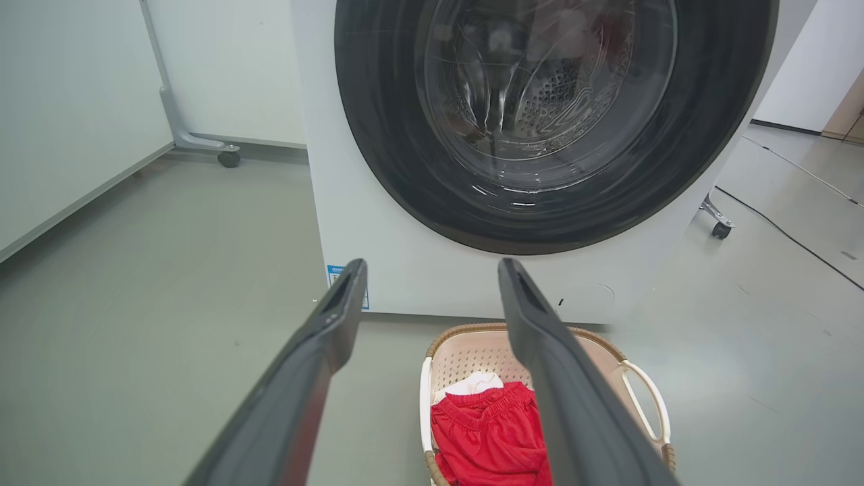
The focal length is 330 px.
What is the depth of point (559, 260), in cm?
55.8
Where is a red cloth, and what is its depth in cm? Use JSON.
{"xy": [487, 430], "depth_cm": 46.1}
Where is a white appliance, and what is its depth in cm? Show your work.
Location: (523, 123)
Edges: (310, 161), (723, 161)
Size in the image = 723 − 310 = 413 px
Actual size ≈ 57.6 cm
Depth = focal length × actual size / size in the image = 330 × 57.6 / 413 = 46.0 cm
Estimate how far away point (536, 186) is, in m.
0.480
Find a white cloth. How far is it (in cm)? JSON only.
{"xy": [481, 380], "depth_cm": 52.9}
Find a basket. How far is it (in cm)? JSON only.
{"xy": [469, 349], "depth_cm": 51.1}
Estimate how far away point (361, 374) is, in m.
0.573
